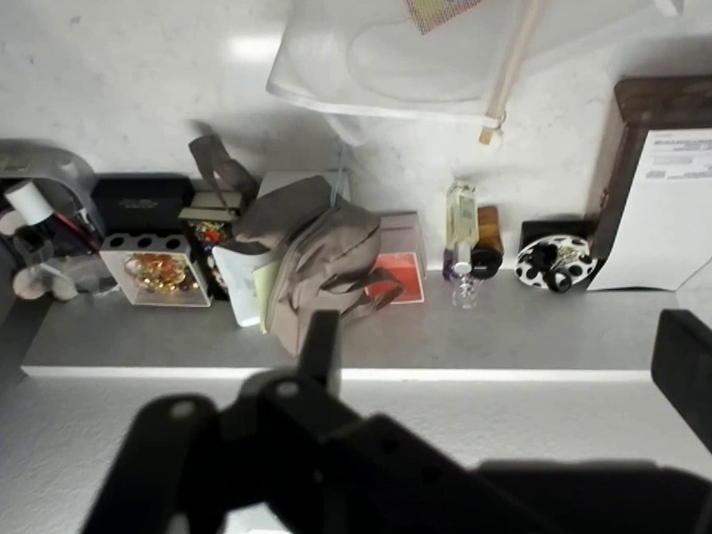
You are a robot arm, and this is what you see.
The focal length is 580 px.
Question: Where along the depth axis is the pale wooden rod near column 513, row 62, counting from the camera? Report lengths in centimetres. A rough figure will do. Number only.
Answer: 50

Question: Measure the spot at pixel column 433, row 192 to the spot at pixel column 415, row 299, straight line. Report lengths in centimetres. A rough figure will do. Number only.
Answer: 14

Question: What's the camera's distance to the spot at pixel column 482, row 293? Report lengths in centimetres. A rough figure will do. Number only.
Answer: 76

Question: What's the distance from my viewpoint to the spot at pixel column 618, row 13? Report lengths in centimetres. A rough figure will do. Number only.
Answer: 49

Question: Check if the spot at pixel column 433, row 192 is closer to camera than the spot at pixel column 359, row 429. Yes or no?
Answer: no

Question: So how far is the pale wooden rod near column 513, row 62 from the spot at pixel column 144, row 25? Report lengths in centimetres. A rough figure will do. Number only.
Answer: 34

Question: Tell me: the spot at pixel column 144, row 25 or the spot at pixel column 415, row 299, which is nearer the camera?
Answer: spot at pixel column 144, row 25

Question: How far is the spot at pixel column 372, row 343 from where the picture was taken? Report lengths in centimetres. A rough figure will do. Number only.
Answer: 73

